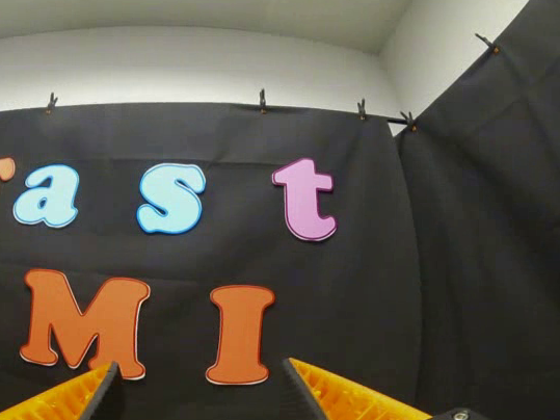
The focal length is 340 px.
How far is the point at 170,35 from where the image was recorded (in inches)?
80.46

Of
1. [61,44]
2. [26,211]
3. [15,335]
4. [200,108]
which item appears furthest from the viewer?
[61,44]

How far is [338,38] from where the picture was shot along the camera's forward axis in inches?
96.31

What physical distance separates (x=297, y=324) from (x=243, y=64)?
6.524 feet

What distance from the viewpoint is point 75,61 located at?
170.6 centimetres

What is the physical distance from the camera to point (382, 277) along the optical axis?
34.10 inches

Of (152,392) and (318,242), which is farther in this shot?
(318,242)

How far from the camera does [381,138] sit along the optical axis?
1.080 metres

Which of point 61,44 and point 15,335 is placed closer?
point 15,335

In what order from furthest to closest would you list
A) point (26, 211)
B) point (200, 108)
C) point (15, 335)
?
point (200, 108) > point (26, 211) > point (15, 335)

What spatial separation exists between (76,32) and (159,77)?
2.827 ft

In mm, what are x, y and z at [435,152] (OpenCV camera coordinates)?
(507, -204, 972)

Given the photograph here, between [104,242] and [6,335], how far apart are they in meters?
0.415

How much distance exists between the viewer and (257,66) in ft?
7.009

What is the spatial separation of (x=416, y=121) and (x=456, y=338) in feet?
2.546

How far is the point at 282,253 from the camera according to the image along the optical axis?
84.2 cm

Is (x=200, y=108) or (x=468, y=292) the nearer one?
(x=468, y=292)

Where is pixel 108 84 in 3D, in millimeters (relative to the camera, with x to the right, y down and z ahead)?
(-1021, -913, 1741)

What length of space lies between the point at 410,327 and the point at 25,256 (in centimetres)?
107.7

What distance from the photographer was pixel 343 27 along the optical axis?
2303mm

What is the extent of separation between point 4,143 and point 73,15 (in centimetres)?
177.0

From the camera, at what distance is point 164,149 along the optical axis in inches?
35.74

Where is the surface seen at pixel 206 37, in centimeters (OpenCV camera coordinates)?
(-46.6, -145.4, 212.5)
